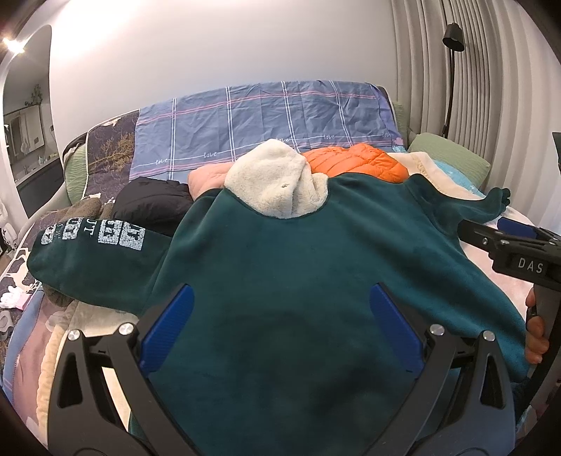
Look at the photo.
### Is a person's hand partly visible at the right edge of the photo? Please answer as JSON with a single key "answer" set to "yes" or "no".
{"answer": "yes"}

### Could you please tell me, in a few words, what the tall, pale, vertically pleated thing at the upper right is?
A long curtain

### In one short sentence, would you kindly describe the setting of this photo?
It is an indoor room with clothes spread out over a bed.

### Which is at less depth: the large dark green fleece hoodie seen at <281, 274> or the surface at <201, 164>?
the large dark green fleece hoodie seen at <281, 274>

